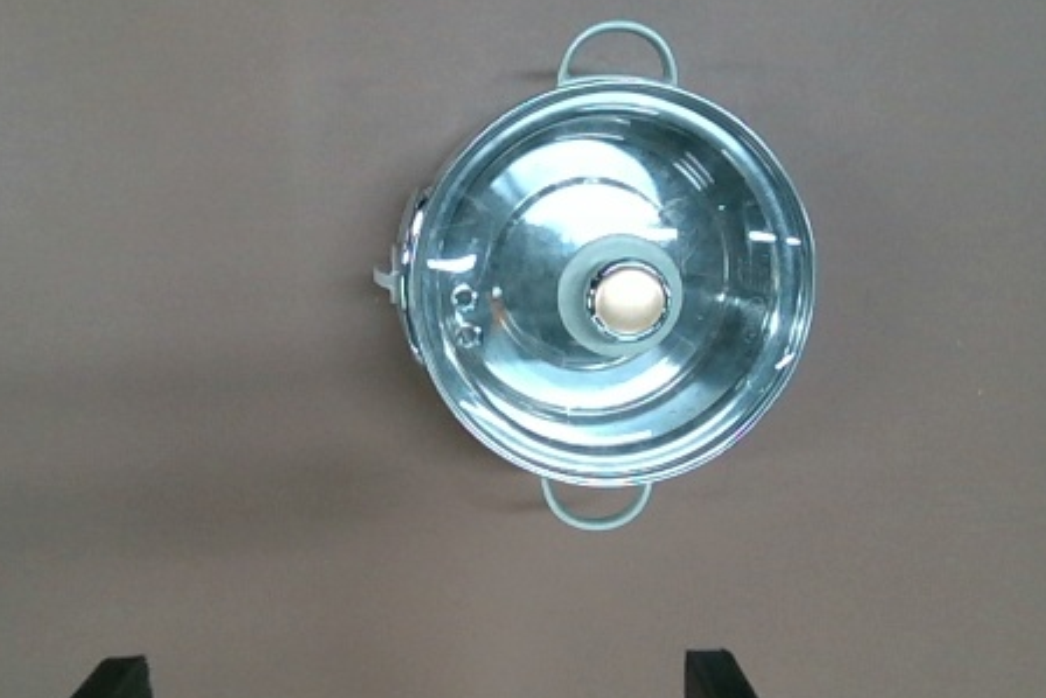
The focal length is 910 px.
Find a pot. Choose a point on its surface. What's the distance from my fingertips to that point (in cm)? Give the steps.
Where the fingertips would meet: at (420, 668), depth ≈ 16.4 cm
Pot: at (601, 283), depth ≈ 48.3 cm
Forward = object depth - fingertip depth = 48.3 - 16.4 = 31.9 cm
Right of the fingertips ≈ 7.5 cm
Down from the fingertips ≈ -9.0 cm
Straight-line distance = √(forward² + right² + down²) = √(31.9² + 7.5² + (-9.0)²) = 34.0 cm
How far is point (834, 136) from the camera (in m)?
0.648
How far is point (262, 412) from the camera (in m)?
0.668
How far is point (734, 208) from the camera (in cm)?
56.5
